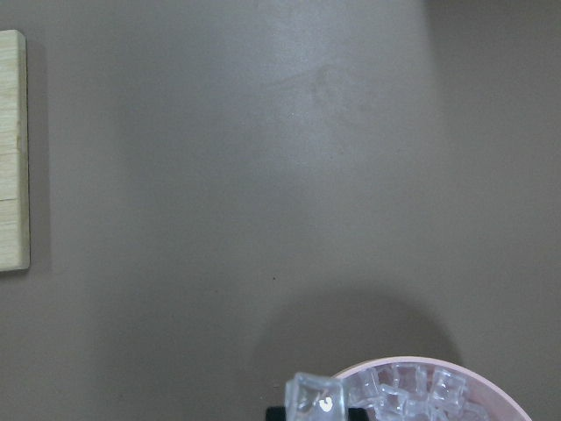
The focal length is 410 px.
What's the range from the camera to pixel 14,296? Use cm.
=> 37.8
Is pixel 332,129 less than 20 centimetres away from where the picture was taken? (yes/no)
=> no
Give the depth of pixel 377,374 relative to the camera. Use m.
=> 0.295
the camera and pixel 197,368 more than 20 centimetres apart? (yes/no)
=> yes
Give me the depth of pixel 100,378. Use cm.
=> 36.6
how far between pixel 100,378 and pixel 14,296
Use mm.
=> 113
